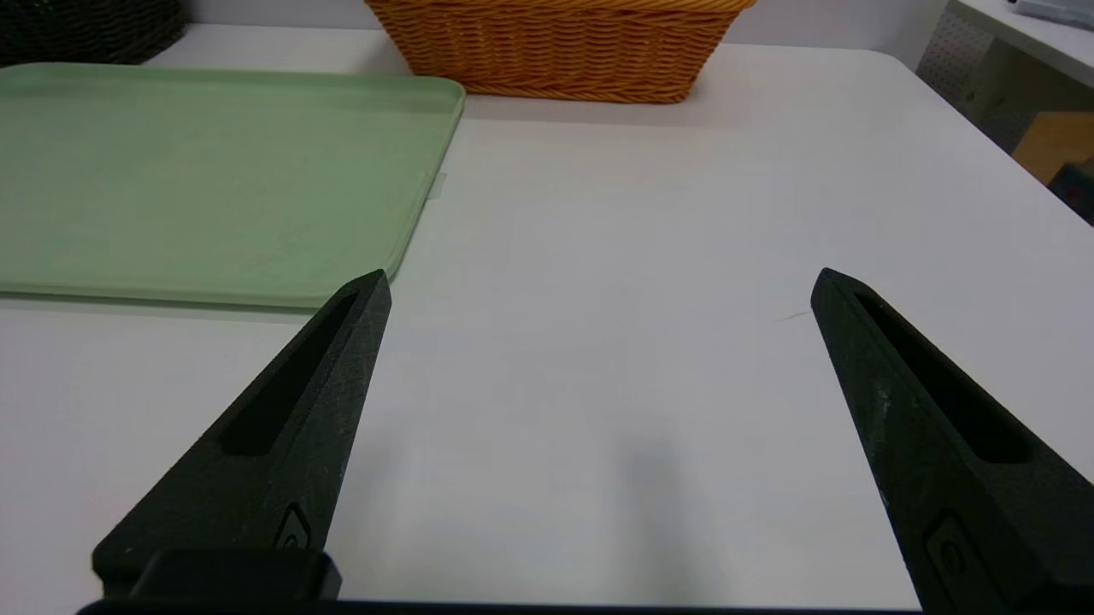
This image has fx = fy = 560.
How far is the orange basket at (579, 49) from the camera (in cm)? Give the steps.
Actual size ~ 23.6 cm
Edge pixels: (400, 51), (712, 51)
Size in the image = 712 - 400 = 312 px
Distance from the camera = focal length * actual size / size in the image = 560 * 23.6 / 312 = 42.4 cm
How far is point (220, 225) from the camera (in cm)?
31.2
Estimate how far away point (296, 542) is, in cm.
7.2
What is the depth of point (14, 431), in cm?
21.4
